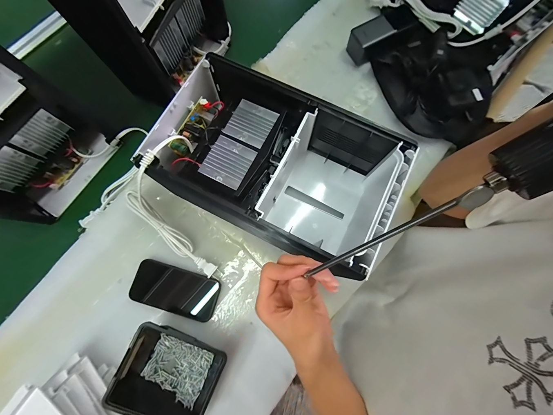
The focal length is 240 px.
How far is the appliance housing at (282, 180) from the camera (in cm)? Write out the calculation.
Opposite edges: (162, 114), (391, 218)
Real span: about 41.1 cm
Apparent span = sqrt((391 - 162)^2 + (218 - 114)^2) = 252 px
Depth = focal length * real span / apparent span = 240 * 41.1 / 252 = 39.1 cm
